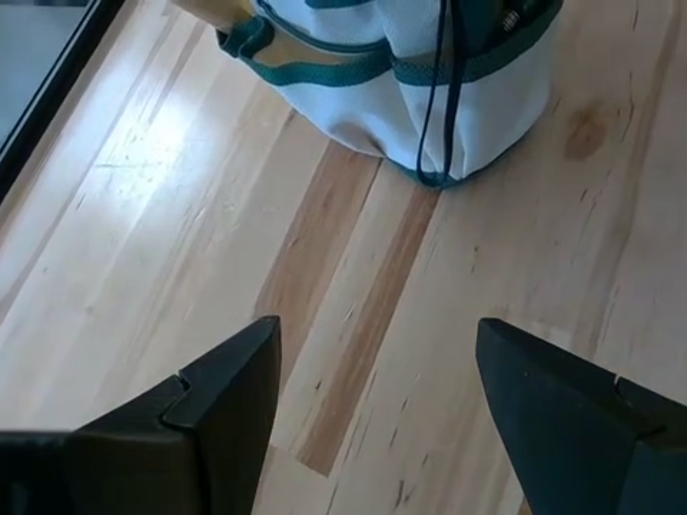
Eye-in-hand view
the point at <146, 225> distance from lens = 358 millimeters
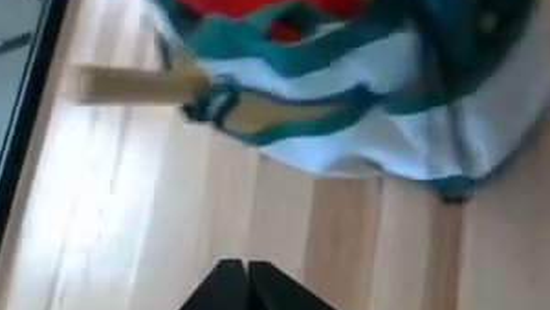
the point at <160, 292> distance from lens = 401 millimeters
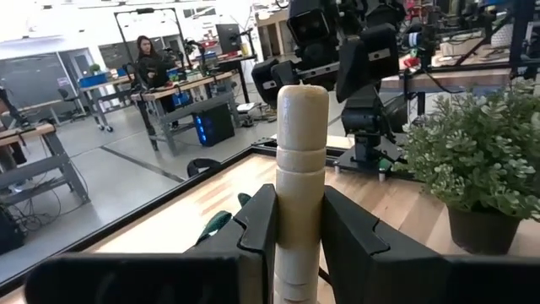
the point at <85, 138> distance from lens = 4778 millimeters
